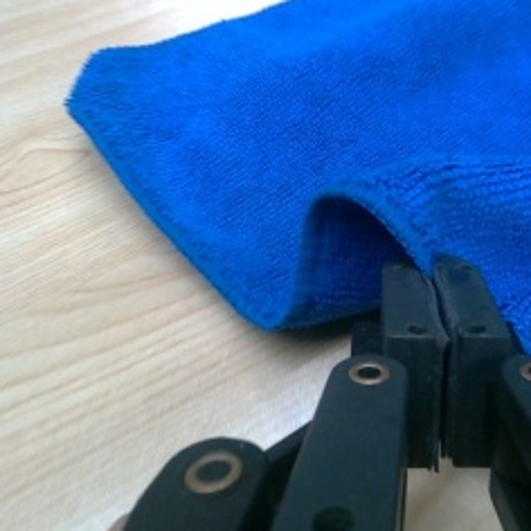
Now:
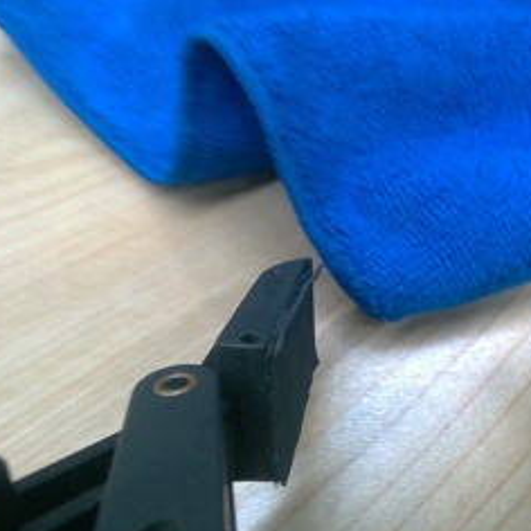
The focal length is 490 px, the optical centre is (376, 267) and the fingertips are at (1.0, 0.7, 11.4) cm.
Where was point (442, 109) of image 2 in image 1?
out of view
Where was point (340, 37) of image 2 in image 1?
[477, 188]
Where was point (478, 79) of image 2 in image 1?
out of view
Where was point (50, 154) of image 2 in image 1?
[132, 274]
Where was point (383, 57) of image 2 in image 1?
[512, 212]
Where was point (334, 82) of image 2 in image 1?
[458, 229]
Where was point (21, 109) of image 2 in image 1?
[101, 217]
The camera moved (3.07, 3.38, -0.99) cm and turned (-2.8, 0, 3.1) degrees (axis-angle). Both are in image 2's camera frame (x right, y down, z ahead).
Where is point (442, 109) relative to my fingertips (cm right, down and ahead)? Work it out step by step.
Same point in image 1: out of view, so can't triangulate
Depth by eye ~ 13.6 cm
Right of the camera = (x - centre x) * depth / focal length = (442 - 376) * 13.6 / 490 = 1.8 cm
Down from the camera = (y - centre y) * depth / focal length = (109 - 267) * 13.6 / 490 = -4.4 cm
Offset = (right, down, depth) - fingertips = (1.8, -4.4, 13.6) - (1.0, 0.7, 11.4) = (0.8, -5.1, 2.2) cm
Would the fingertips close on that exact spot? no
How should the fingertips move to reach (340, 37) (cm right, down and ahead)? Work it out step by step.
Same point in image 1: (477, 188)
Lens distortion: small
With the camera's turn undone = (477, 188) rotated by (2.8, 0, -3.1) degrees = (473, 158)
Parallax in x = 473 - 340 = 133 px
Pixels from centre = 473 - 376 = 97 px
Depth = (focal length * move right - pixels from centre * move ahead) / parallax = (490 * 3.07 - 97 * (-0.99)) / 133 = (1504.3 - (-96.03)) / 133 = 1600.33 / 133 = 12.0 cm
Right of the camera = (x - centre x) * depth / focal length = (340 - 376) * 12.0 / 490 = -0.9 cm
Down from the camera = (y - centre y) * depth / focal length = (37 - 267) * 12.0 / 490 = -5.6 cm
Offset = (right, down, depth) - fingertips = (-0.9, -5.6, 12.0) - (1.0, 0.7, 11.4) = (-1.9, -6.3, 0.6) cm
Would the fingertips close on that exact spot? no
